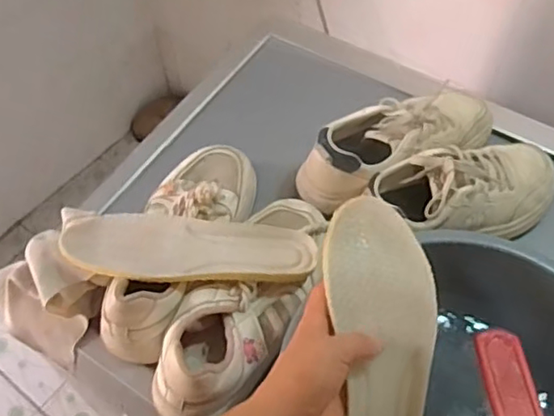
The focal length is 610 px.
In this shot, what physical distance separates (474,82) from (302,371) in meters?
0.87

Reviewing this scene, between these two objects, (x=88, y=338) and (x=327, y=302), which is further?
(x=88, y=338)

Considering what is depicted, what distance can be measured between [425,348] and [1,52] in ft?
4.69

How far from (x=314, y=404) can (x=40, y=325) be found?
33.2 centimetres

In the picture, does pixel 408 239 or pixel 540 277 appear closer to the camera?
pixel 408 239

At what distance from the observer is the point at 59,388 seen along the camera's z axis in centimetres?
139.2

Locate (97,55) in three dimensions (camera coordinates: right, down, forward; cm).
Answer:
(-47.9, -40.6, 163.2)

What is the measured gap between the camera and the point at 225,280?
567mm

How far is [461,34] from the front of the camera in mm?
1093

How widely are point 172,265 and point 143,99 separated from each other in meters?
1.24

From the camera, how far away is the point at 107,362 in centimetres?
61.4

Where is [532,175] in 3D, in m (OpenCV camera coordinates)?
(0.277, -0.035, 0.660)

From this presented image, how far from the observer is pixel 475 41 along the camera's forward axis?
1.09 meters

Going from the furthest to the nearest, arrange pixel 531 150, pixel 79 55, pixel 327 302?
pixel 79 55 > pixel 531 150 > pixel 327 302

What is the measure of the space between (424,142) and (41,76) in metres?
1.26

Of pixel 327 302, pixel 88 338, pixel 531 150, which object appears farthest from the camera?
pixel 531 150

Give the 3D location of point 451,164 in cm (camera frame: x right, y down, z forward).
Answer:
(17.6, -4.3, 61.4)

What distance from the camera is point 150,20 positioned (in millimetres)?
1602

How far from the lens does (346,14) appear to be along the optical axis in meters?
1.18

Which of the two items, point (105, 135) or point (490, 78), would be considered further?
point (105, 135)

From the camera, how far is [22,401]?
1.37 meters

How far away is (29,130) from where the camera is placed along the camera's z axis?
1.66 m

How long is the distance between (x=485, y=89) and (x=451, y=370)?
0.72 m
